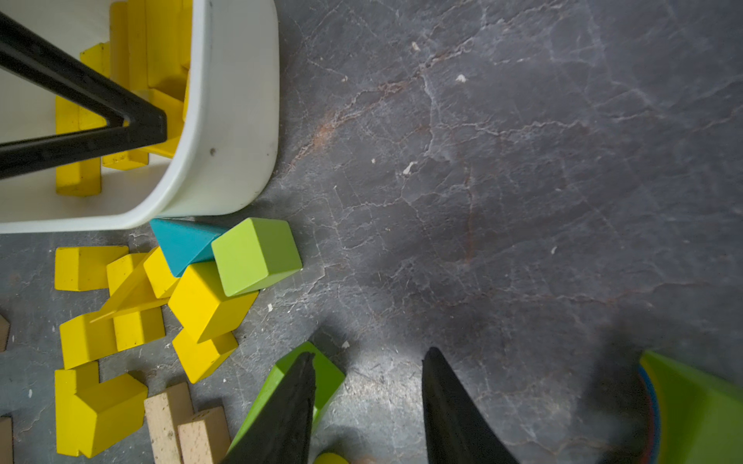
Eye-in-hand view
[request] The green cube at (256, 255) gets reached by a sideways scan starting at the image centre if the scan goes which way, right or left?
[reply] left
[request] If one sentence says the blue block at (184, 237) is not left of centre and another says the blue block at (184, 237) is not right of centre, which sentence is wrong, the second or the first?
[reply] the first
